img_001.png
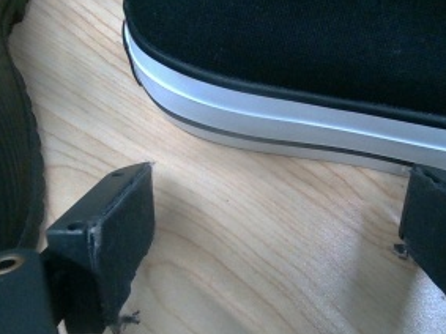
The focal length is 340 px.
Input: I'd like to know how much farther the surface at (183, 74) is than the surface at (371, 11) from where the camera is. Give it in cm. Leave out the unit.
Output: 2.0
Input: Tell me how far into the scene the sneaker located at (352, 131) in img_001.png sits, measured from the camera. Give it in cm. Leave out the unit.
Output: 9.0
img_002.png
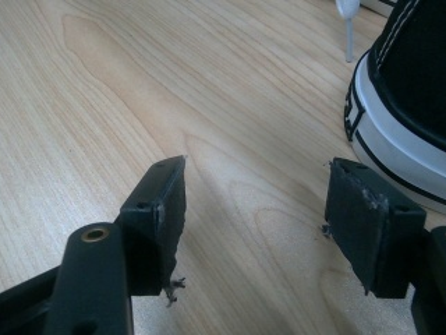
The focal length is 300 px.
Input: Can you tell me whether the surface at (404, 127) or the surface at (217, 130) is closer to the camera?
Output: surface at (404, 127)
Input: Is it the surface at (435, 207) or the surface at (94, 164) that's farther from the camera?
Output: surface at (94, 164)
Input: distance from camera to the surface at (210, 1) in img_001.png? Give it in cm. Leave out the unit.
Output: 7.8
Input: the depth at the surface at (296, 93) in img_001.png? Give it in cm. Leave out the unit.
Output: 8.6
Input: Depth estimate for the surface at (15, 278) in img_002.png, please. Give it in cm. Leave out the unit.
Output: 11.1
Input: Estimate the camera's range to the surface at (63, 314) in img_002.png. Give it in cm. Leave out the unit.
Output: 4.8
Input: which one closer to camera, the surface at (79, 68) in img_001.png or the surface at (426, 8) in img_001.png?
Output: surface at (426, 8) in img_001.png
